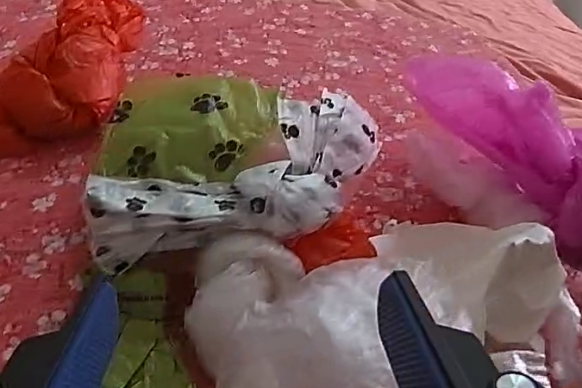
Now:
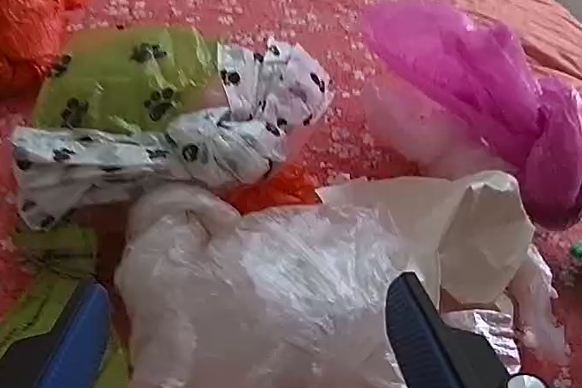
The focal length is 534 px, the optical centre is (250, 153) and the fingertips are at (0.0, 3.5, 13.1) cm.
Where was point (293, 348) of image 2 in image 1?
out of view
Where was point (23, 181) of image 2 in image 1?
[96, 227]
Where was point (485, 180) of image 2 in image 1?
[525, 234]
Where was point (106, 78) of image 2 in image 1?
[171, 128]
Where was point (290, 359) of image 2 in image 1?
out of view
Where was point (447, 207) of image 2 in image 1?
[491, 259]
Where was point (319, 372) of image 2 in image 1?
out of view
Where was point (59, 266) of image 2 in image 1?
[129, 308]
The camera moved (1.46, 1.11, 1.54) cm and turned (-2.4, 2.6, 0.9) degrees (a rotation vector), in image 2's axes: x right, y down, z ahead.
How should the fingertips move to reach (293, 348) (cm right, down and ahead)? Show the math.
Match in image 1: out of view, so can't triangulate
Estimated depth: about 12.3 cm
Right of the camera: about 1.0 cm
Down from the camera: about 4.8 cm
From the fingertips = (right, down, depth) - fingertips = (1.0, 4.8, 12.3) - (0.0, 3.5, 13.1) = (1.0, 1.3, -0.8) cm
Is that point where the fingertips would close? maybe
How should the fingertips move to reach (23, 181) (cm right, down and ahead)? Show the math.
Match in image 1: (96, 227)
Lens distortion: too large to triangulate
Estimated depth: about 18.1 cm
Right of the camera: about -8.2 cm
Down from the camera: about 1.0 cm
From the fingertips = (right, down, depth) - fingertips = (-8.2, 1.0, 18.1) - (0.0, 3.5, 13.1) = (-8.2, -2.5, 5.0) cm
Is that point where the fingertips would close? no
